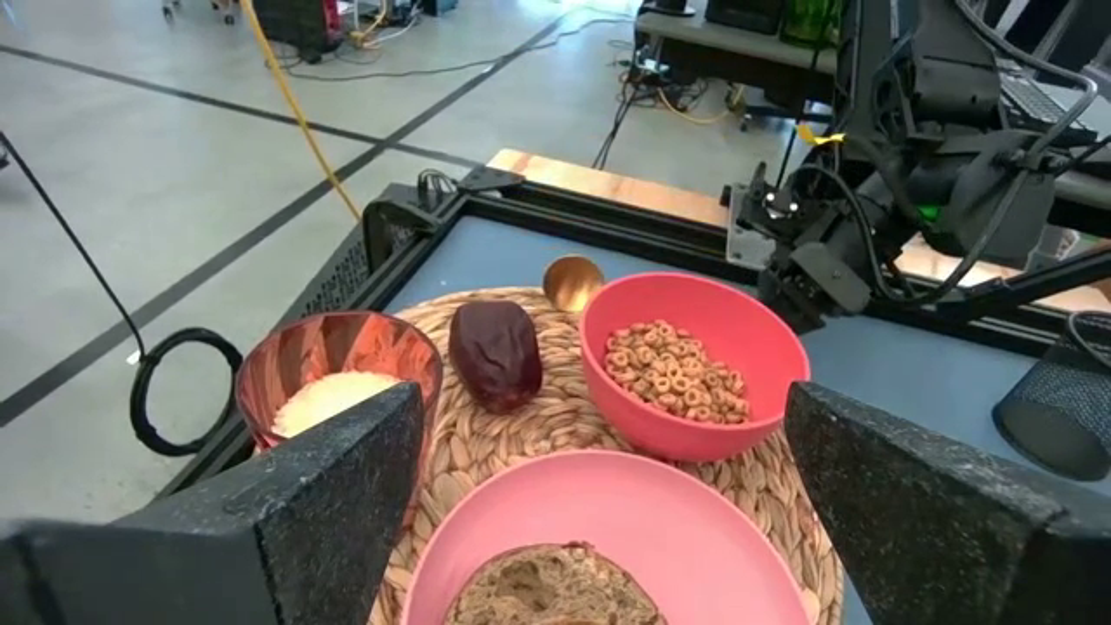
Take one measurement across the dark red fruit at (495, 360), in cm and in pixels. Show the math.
Physical size ≈ 7.6 cm
Edges: (485, 302), (504, 411)
Size in the image = √((504 − 485)² + (411 − 302)²) = 111 px
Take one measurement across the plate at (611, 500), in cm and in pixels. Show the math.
Physical size ≈ 17.9 cm
Edges: (433, 537), (762, 537)
Size in the image = 762 − 433 = 329 px
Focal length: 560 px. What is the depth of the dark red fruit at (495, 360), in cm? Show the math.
Distance = focal length × physical size / size in the image = 560 × 7.6 / 111 = 38.3 cm
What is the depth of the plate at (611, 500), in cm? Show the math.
Distance = focal length × physical size / size in the image = 560 × 17.9 / 329 = 30.5 cm
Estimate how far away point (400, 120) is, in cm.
286.8
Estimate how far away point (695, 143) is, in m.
3.062
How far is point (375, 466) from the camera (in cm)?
8.5
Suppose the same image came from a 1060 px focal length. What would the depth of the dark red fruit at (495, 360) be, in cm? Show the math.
Distance = focal length × physical size / size in the image = 1060 × 7.6 / 111 = 72.6 cm
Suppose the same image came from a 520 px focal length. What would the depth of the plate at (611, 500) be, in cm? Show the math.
Distance = focal length × physical size / size in the image = 520 × 17.9 / 329 = 28.3 cm
